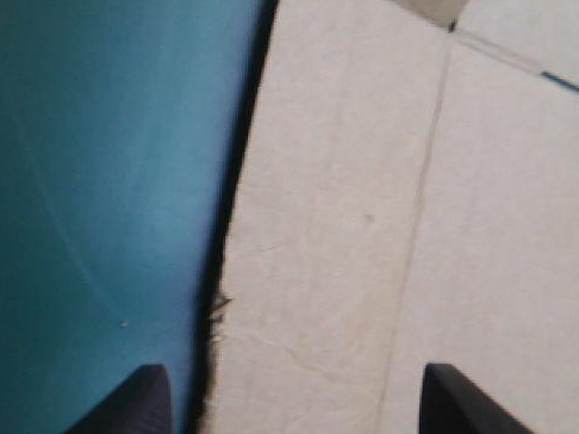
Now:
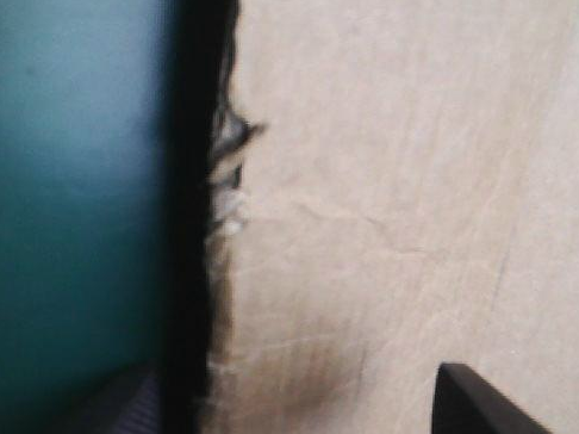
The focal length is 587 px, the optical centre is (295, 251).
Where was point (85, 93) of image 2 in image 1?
[179, 279]
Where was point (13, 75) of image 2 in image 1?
[156, 271]
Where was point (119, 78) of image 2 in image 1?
[192, 274]
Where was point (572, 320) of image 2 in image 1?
out of view
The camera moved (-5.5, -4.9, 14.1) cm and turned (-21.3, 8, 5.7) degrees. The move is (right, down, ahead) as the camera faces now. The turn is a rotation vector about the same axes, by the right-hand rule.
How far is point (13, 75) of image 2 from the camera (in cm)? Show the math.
In image 1: (156, 271)
Lens distortion: small
With the camera's turn undone = (156, 271) rotated by (21.3, -8, -5.7) degrees = (46, 61)
Parallax in x = 46 - 13 = 33 px
Pixels from centre = 46 - 295 = -249 px
Depth = (focal length * move right - pixels from centre * move ahead) / parallax = (587 * (-5.5) - (-249) * 14.1) / 33 = (-3228.5 - (-3510.9)) / 33 = 282.4 / 33 = 8.6 cm
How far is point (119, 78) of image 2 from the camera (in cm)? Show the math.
In image 1: (192, 274)
Lens distortion: small
With the camera's turn undone = (192, 274) rotated by (21.3, -8, -5.7) degrees = (87, 61)
Parallax in x = 87 - 119 = -32 px
Pixels from centre = 87 - 295 = -208 px
Depth = (focal length * move right - pixels from centre * move ahead) / parallax = (587 * (-5.5) - (-208) * 14.1) / (-32) = (-3228.5 - (-2932.8)) / (-32) = -295.7 / (-32) = 9.2 cm
